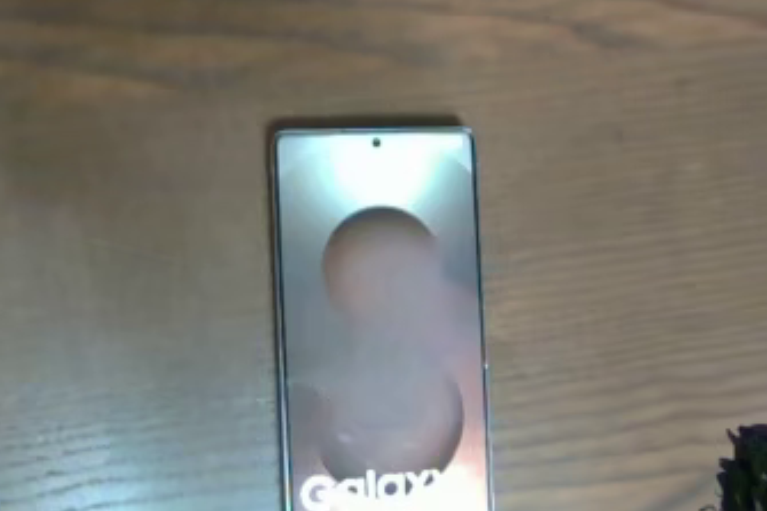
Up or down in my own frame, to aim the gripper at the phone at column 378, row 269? It's down in the gripper's frame.
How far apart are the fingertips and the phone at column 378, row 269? The phone is 17.7cm away.
